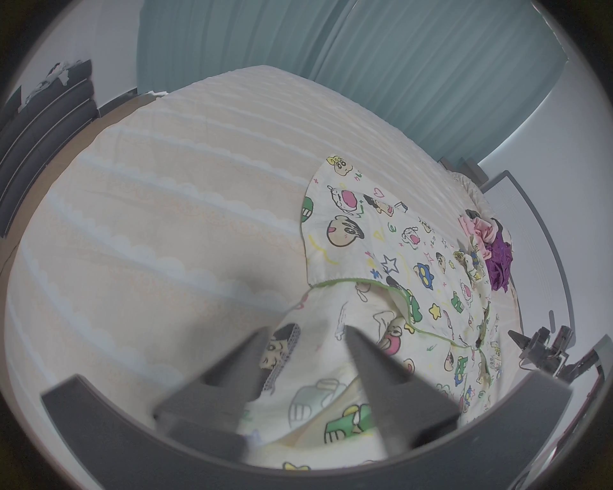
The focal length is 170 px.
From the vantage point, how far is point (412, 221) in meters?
0.27

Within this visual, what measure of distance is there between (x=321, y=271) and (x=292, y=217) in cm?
6.8

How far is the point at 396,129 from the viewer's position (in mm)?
776

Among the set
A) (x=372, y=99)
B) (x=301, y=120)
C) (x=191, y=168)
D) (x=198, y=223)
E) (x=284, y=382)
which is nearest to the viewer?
(x=284, y=382)

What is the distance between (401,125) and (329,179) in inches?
55.49

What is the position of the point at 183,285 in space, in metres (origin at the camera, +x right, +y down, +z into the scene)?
(-0.094, 0.032, 0.108)

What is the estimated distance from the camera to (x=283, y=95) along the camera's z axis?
37.8 cm

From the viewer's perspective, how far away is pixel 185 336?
0.09m

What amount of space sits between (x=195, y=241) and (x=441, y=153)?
1.91 m

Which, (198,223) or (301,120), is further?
(301,120)

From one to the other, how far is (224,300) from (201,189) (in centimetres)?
11.6

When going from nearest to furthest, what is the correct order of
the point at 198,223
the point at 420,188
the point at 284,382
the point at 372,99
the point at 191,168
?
1. the point at 284,382
2. the point at 198,223
3. the point at 191,168
4. the point at 420,188
5. the point at 372,99

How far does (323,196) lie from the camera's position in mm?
201

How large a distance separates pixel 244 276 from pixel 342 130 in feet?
1.39

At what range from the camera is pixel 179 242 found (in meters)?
0.12

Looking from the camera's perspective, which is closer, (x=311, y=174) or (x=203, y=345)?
(x=203, y=345)

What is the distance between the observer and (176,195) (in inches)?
5.39

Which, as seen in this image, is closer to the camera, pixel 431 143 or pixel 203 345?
pixel 203 345

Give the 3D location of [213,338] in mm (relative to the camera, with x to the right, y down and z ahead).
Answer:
(-66, 68, 100)

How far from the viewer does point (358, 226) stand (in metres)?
0.18

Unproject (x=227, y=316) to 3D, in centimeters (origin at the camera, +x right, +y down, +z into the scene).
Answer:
(-5.8, 5.4, 11.1)

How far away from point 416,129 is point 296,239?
5.218ft

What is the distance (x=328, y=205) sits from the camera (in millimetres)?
195
